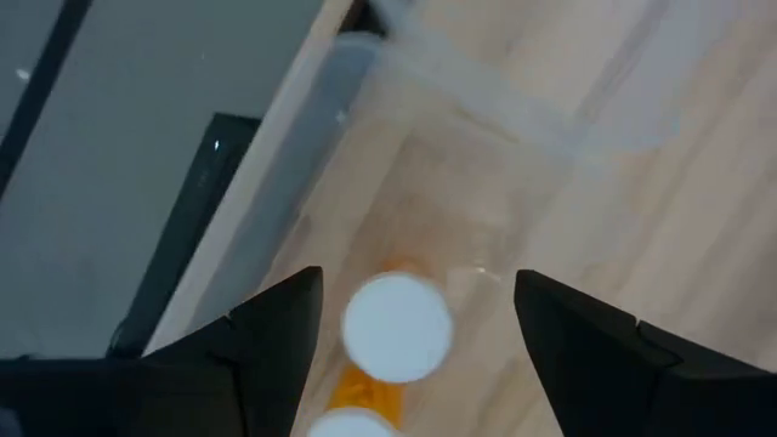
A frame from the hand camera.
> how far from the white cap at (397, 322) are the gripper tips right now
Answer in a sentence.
I estimate 47 mm.
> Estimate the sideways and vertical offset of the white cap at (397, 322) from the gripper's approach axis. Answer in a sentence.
The gripper should go 8 mm left and 33 mm down.
